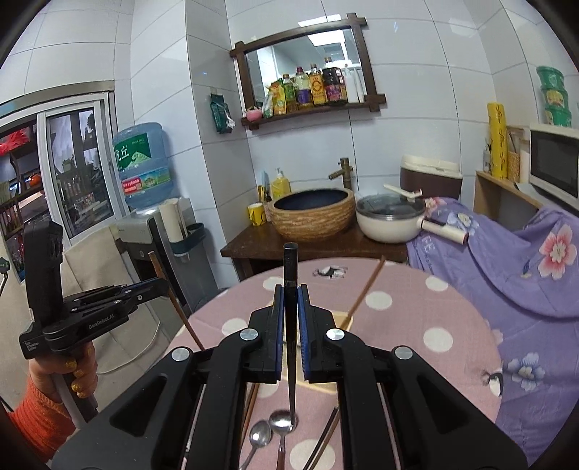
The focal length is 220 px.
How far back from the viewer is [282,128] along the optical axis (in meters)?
1.133

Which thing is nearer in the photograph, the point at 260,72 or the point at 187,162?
the point at 187,162

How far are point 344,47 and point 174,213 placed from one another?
1.171 metres

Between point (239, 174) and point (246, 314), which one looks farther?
point (239, 174)

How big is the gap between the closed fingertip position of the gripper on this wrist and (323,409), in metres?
0.318

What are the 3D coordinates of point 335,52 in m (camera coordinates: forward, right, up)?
(0.866, 0.244, 0.947)

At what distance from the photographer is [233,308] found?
601mm

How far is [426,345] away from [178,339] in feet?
1.975

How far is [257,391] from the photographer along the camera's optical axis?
0.347m

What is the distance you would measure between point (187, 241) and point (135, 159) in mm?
440

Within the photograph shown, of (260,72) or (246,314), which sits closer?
(246,314)

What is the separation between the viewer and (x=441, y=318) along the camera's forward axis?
40.2cm

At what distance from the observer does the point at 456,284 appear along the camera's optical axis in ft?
1.860

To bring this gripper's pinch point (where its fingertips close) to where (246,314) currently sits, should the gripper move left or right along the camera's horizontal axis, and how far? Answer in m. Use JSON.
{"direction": "left", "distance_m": 0.116}

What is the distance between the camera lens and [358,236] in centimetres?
87.1

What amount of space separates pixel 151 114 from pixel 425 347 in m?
1.439

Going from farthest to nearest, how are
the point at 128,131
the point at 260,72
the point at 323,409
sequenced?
1. the point at 260,72
2. the point at 128,131
3. the point at 323,409

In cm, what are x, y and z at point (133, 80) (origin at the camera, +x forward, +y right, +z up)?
(83.2, -92.2, 90.5)

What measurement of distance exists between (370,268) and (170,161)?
1.023 m

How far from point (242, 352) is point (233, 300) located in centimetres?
61.0

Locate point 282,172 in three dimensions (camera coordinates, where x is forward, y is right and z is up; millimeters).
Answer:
(1217, -38, 337)

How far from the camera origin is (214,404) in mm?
42

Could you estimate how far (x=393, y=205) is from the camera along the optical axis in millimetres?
772

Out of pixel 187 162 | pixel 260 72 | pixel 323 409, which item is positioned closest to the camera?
pixel 323 409

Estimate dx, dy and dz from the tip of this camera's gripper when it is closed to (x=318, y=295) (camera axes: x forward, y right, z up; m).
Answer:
(0.464, 0.081, -0.137)

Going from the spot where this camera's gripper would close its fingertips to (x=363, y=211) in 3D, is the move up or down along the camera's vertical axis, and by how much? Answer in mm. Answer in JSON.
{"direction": "up", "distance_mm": 117}

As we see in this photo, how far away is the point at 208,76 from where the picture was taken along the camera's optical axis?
0.852m
